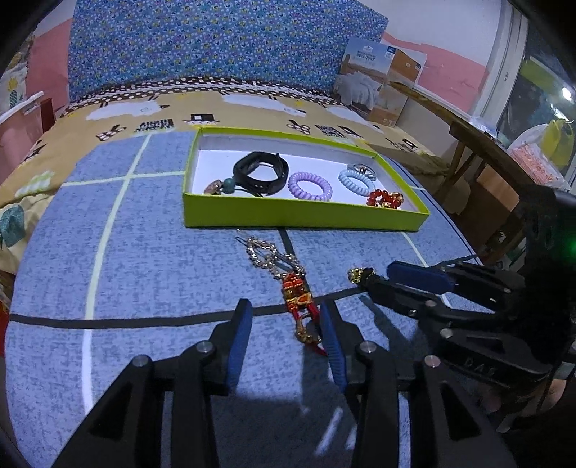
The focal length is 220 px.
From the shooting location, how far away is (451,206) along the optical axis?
2.894 ft

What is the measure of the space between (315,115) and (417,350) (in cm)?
92.0

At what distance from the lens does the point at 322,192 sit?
24.8 cm

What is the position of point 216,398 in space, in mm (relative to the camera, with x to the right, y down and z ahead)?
(-37, 82, 96)

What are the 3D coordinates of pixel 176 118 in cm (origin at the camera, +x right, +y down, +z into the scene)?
(-30.5, -36.0, 49.1)

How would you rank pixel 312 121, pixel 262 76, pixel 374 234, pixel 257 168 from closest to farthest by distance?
pixel 374 234 < pixel 257 168 < pixel 312 121 < pixel 262 76

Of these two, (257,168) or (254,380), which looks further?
(257,168)

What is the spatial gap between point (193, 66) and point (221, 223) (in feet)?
4.075

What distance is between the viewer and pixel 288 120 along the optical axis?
65.1 centimetres

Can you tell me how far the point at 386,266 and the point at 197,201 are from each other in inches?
6.91

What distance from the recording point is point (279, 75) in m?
1.054

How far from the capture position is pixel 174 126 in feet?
1.474

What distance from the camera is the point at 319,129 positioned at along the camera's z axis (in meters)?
0.663

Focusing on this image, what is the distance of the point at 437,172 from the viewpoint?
2.383 ft

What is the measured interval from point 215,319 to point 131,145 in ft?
0.937

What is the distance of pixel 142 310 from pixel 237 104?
814 mm

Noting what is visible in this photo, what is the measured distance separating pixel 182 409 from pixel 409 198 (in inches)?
12.80

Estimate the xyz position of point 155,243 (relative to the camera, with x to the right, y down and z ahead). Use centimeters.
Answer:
(-10.1, -0.3, 15.2)

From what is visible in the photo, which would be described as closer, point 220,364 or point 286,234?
point 220,364

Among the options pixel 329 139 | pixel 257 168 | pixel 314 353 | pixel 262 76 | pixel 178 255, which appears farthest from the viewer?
pixel 262 76

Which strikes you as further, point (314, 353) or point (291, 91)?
point (291, 91)

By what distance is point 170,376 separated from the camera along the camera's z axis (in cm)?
6.2

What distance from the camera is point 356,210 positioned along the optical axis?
0.648ft
